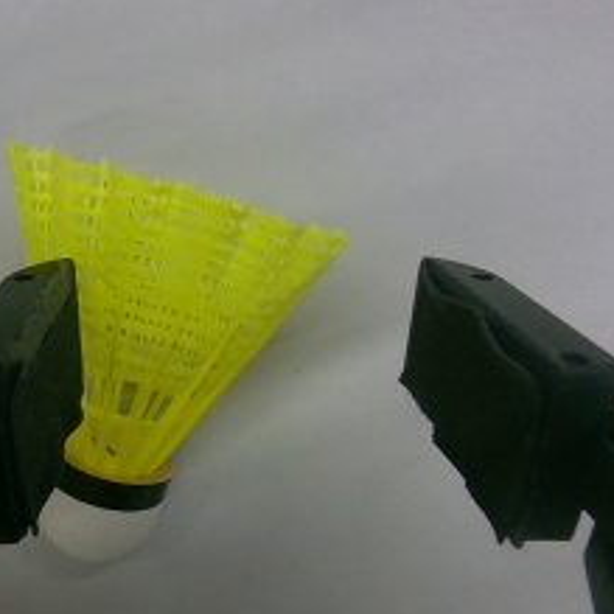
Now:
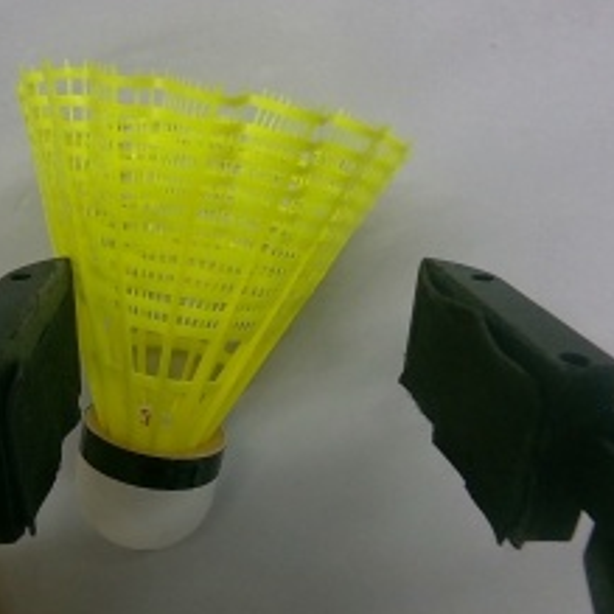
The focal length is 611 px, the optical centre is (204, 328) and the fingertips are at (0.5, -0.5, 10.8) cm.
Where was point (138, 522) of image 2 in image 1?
[95, 538]
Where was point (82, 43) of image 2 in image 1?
[35, 118]
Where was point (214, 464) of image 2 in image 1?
[161, 490]
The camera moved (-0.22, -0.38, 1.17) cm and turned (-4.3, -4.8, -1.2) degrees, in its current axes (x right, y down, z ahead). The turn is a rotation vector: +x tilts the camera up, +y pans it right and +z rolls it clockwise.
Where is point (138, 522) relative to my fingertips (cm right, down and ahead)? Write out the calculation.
In image 1: (95, 538)
Lens distortion: small
Corrected for the turn = (95, 538) rotated by (4.3, 4.8, 1.2) degrees = (145, 484)
Shift in y = 484 - 522 = -38 px
Pixels from centre = 484 - 328 = 156 px
Depth = (focal length · move down - pixels from centre · move ahead) / shift = (611 · (-0.38) - 156 · 1.17) / (-38) = (-232.18 - 182.52) / (-38) = -414.7 / (-38) = 10.9 cm
Right of the camera = (x - centre x) · depth / focal length = (138 - 204) · 10.9 / 611 = -1.2 cm
Down from the camera = (y - centre y) · depth / focal length = (522 - 328) · 10.9 / 611 = 3.5 cm
From the fingertips = (right, down, depth) - fingertips = (-1.2, 3.5, 10.9) - (0.5, -0.5, 10.8) = (-1.7, 4.0, 0.1) cm
Between the fingers? no
